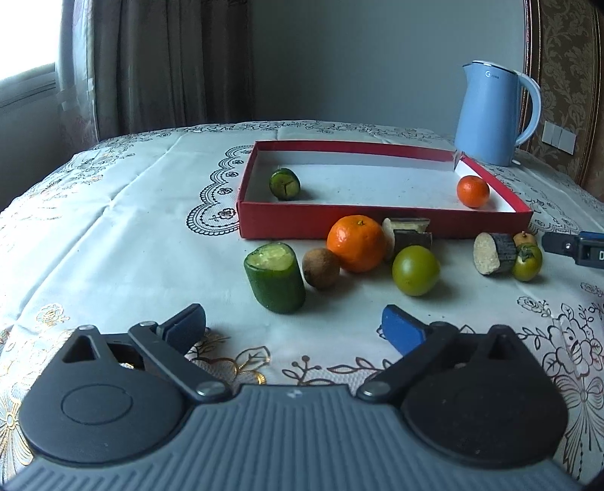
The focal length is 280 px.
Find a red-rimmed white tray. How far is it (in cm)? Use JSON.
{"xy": [378, 181], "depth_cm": 33.6}
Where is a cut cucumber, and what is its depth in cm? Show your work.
Location: (271, 268)
Endpoints: (264, 244), (285, 313)
Size in the image = sqrt((285 - 264)^2 + (313 - 244)^2) = 72 px
Real size: about 4.3 cm
Distance = focal length * real size / size in the image = 280 * 4.3 / 72 = 16.7 cm
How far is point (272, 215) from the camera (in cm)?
21.6
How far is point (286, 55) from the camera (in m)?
1.094
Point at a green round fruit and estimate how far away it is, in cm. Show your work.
Location: (284, 183)
Endpoints: (273, 173), (295, 196)
Size in the image = sqrt((295 - 273)^2 + (196 - 173)^2) = 32 px
Real size: about 3.2 cm
Distance = focal length * real size / size in the image = 280 * 3.2 / 32 = 28.0 cm
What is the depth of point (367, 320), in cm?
16.3
